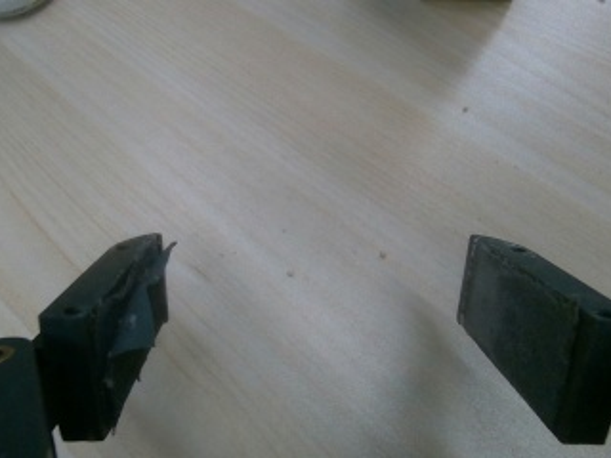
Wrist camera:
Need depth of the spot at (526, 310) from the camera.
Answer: 7.5 cm.
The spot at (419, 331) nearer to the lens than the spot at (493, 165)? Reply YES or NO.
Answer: YES.
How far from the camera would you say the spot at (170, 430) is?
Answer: 10.2 cm.
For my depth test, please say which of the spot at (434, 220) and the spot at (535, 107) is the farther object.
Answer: The spot at (535, 107).
